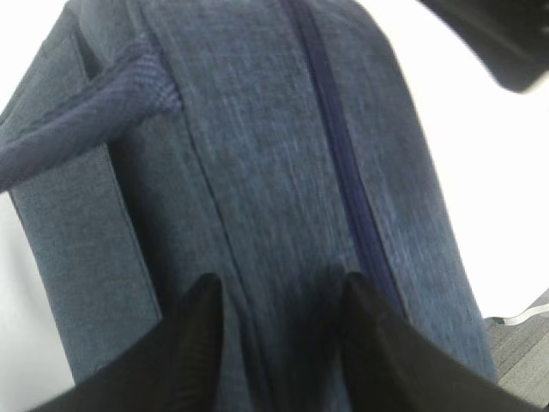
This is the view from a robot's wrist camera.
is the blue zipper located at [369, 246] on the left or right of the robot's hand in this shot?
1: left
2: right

2: right

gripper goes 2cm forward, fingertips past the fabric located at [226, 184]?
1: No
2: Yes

2: Yes

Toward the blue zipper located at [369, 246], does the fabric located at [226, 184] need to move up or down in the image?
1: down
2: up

1: down

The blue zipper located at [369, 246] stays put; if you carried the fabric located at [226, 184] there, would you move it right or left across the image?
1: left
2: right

2: right

